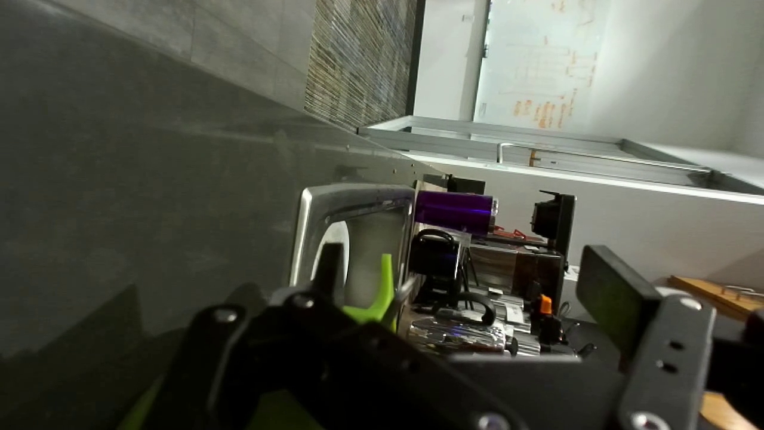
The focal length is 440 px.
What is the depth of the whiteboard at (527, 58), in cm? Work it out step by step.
Actual span ≈ 116.2 cm
Edge pixels: (486, 52), (595, 69)
Span in the image = sqrt((595 - 486)^2 + (69 - 52)^2) = 110 px
Distance from the camera = focal length * actual span / span in the image = 440 * 116.2 / 110 = 464.8 cm
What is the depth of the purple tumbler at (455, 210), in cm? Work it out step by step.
Actual span ≈ 7.5 cm
Edge pixels: (453, 229), (458, 193)
Span in the image = sqrt((458 - 453)^2 + (229 - 193)^2) = 36 px
Distance from the camera = focal length * actual span / span in the image = 440 * 7.5 / 36 = 91.7 cm
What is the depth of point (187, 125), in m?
0.181
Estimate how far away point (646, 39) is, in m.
4.533
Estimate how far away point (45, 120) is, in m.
0.124
